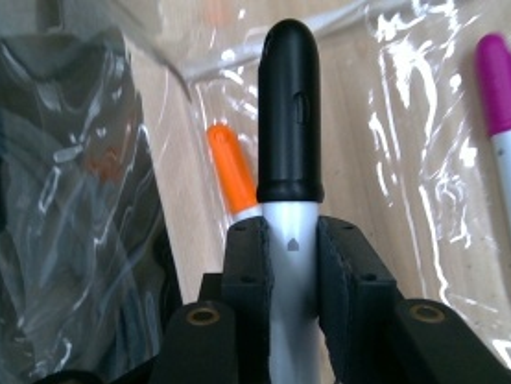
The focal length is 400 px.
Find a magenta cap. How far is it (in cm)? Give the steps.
Pixel: (508, 117)
Edges: (488, 36), (509, 129)
Apparent span = sqrt((509 - 488)^2 + (129 - 36)^2) = 95 px
Actual span: about 4.5 cm
Distance = focal length * actual span / apparent span = 400 * 4.5 / 95 = 18.9 cm
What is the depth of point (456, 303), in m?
0.203
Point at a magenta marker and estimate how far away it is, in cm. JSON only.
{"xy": [499, 85], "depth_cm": 18.5}
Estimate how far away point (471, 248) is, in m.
0.201
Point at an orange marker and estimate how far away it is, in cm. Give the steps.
Pixel: (235, 180)
Edges: (219, 175), (247, 166)
Apparent span = sqrt((247 - 219)^2 + (175 - 166)^2) = 29 px
Actual span: about 1.5 cm
Distance = focal length * actual span / apparent span = 400 * 1.5 / 29 = 20.7 cm
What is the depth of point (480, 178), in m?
0.200
